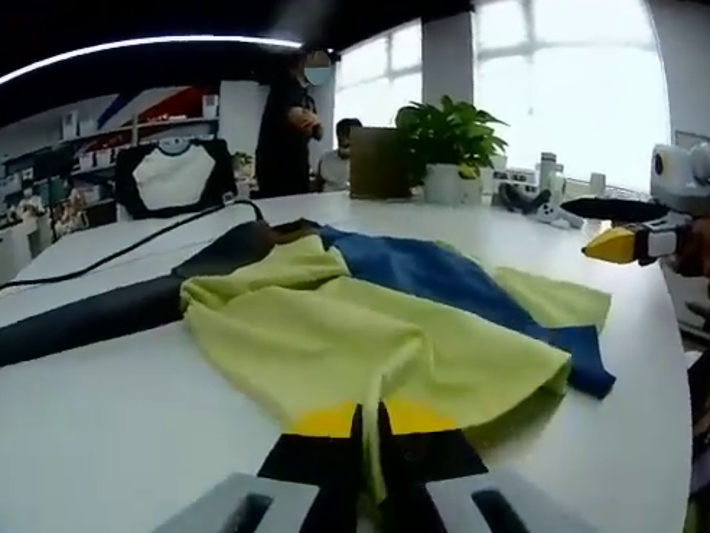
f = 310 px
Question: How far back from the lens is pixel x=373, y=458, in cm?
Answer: about 8.9 cm

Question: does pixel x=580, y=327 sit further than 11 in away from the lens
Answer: no

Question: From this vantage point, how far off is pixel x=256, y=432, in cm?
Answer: about 11.9 cm

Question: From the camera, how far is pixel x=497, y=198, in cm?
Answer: about 95.4 cm

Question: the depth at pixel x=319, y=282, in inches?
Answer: about 10.8 in

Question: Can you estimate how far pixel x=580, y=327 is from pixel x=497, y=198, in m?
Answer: about 0.898 m

